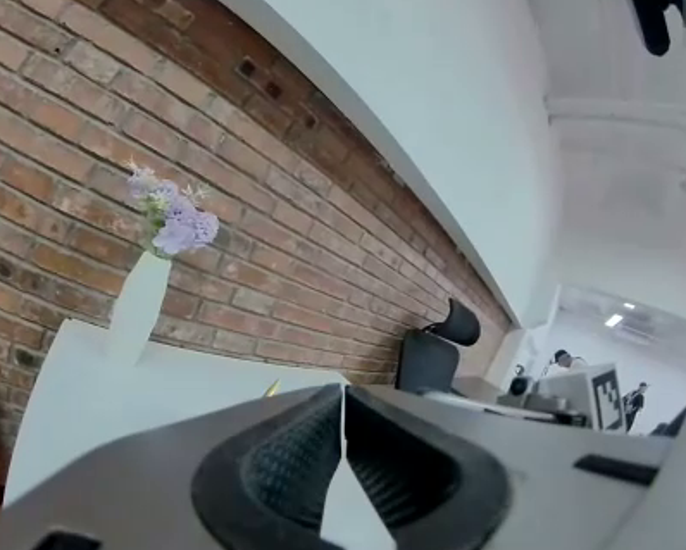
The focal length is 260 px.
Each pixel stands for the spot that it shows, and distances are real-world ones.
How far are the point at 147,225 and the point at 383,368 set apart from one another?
105.9 centimetres

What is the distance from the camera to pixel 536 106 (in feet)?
4.135

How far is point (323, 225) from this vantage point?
2.330ft

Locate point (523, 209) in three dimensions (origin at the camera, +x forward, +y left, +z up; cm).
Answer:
(142.8, -114.4, 40.3)

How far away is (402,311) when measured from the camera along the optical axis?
1.097 m

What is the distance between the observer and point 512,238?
4.629ft

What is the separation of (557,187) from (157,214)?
315.3 centimetres

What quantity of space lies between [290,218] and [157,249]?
13.33 inches

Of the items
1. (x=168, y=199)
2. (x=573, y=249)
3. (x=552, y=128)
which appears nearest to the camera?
(x=168, y=199)

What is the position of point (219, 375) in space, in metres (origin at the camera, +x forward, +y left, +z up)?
(0.548, 0.280, -0.232)

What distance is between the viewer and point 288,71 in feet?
1.663

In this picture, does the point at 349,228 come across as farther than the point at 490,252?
No

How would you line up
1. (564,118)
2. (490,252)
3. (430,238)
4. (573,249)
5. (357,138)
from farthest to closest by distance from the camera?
1. (573,249)
2. (564,118)
3. (490,252)
4. (430,238)
5. (357,138)

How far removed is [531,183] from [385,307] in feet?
4.527

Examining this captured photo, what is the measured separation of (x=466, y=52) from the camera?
0.671m

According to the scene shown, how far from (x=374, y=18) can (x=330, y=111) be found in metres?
0.256

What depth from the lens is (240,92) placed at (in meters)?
0.465

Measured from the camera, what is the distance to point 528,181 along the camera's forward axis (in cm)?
138.1

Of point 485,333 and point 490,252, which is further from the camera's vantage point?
point 485,333

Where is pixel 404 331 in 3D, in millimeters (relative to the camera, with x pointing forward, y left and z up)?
(1161, -278, -261)

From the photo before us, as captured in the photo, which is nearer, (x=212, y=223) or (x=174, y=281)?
(x=212, y=223)

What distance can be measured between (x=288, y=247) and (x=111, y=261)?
40.5cm

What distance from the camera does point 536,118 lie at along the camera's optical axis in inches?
50.93
